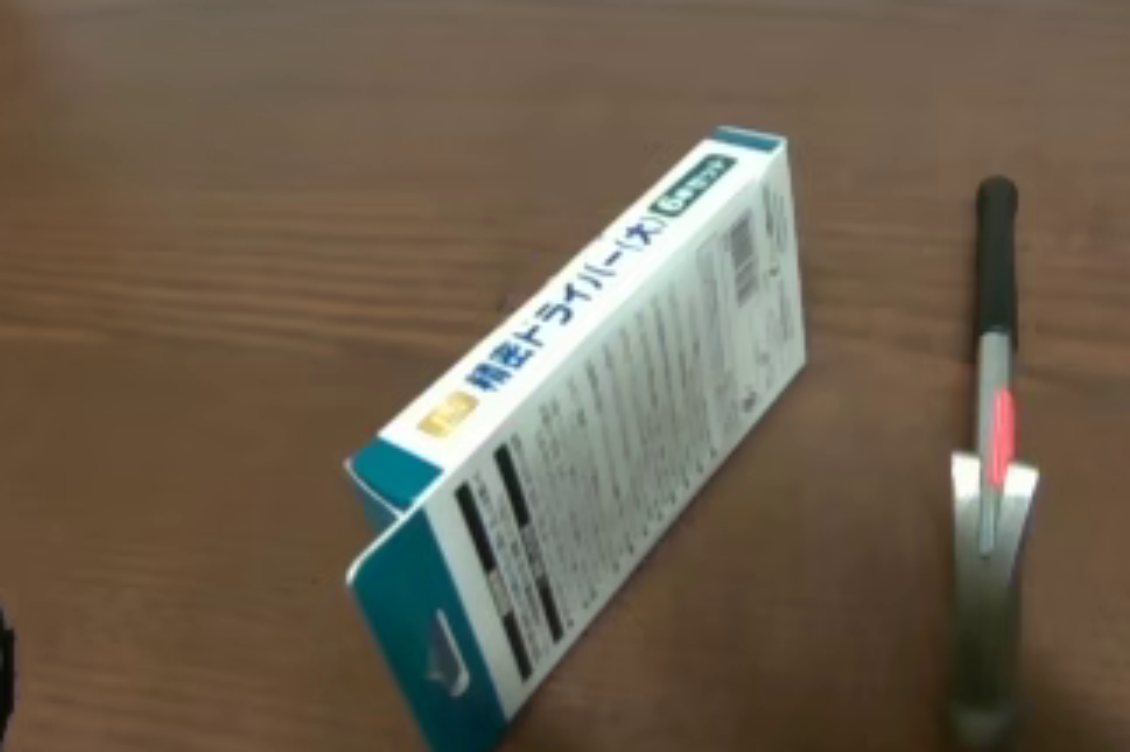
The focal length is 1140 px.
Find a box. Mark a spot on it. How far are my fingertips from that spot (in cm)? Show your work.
Where the fingertips would meet: at (641, 613), depth ≈ 9.5 cm
Box: at (530, 473), depth ≈ 23.0 cm
Ahead = object depth − fingertip depth = 23.0 − 9.5 = 13.5 cm
Right of the fingertips ≈ -2.4 cm
Down from the fingertips ≈ 1.9 cm
Distance = √(ahead² + right² + down²) = √(13.5² + (-2.4)² + 1.9²) = 13.8 cm
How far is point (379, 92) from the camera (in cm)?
47.6
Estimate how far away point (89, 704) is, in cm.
26.6
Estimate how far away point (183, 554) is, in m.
0.297
